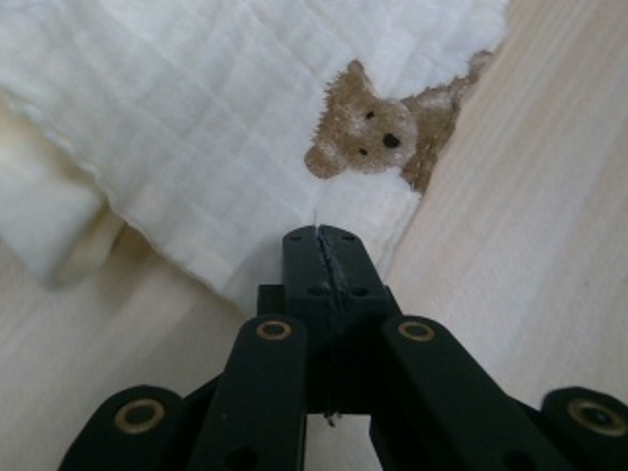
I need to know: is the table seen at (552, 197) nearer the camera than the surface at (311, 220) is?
No.
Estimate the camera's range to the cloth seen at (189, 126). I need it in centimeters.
9.9 centimeters.
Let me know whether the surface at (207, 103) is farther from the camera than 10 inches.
No.
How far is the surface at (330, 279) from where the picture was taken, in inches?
3.3 inches.
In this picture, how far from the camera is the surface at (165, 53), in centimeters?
10.2 centimeters.
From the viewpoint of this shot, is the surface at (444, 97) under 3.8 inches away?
No.
